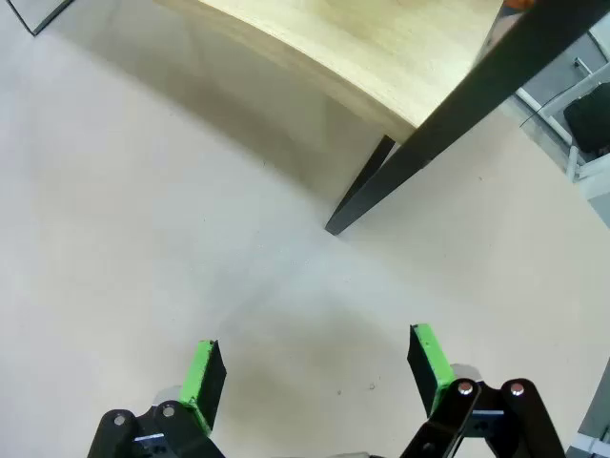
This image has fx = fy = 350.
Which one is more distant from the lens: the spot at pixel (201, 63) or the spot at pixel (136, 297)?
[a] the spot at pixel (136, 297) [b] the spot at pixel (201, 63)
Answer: b
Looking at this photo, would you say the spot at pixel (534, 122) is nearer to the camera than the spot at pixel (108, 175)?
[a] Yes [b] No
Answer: b
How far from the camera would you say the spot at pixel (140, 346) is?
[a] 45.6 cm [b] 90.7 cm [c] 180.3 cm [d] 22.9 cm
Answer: d
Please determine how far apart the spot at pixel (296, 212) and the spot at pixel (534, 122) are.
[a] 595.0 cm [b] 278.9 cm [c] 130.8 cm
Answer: c
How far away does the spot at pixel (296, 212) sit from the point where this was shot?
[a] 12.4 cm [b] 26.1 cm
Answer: b
